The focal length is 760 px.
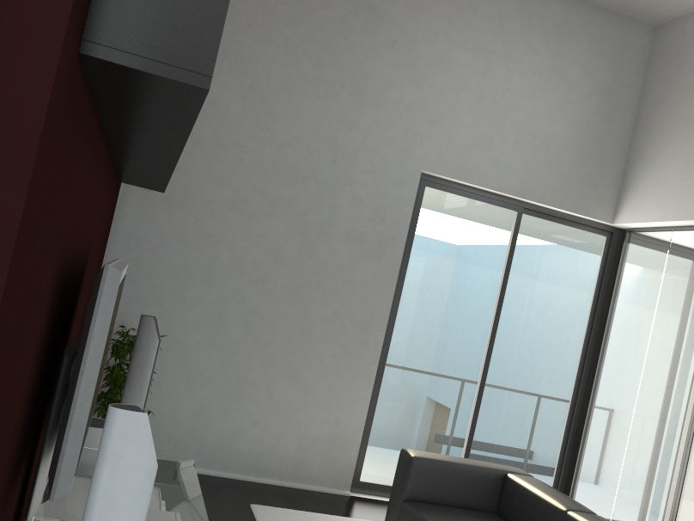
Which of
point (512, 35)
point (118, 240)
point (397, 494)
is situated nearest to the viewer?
point (397, 494)

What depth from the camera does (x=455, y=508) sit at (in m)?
4.86

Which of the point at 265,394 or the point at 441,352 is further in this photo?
the point at 441,352

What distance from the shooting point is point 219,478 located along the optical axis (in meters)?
5.78

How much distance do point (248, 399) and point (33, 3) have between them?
184 inches

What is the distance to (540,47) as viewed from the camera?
6.50 meters

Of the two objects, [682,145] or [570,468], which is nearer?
[682,145]

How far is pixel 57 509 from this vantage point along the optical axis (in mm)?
3203

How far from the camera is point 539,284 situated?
6679 mm

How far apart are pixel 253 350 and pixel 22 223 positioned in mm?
4422

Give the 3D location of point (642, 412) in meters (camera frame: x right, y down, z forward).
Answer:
(2.35, 1.21, 6.01)

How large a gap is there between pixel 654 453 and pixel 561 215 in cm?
214

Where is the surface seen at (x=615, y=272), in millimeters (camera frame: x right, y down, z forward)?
(2396, 104, 6763)

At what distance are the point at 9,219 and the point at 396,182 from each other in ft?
15.8

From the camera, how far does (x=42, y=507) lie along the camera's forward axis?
10.4 feet

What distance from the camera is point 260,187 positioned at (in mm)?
5897

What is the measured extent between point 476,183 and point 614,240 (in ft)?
4.88

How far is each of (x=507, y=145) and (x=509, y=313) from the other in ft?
4.73

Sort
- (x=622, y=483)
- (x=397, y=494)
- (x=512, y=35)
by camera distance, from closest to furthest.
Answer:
(x=397, y=494)
(x=622, y=483)
(x=512, y=35)

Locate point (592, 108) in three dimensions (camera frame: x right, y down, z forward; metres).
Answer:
(2.14, -1.32, 6.64)

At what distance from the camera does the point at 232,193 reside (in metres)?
5.84

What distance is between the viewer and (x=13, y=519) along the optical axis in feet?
9.87

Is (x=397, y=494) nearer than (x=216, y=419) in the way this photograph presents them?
Yes
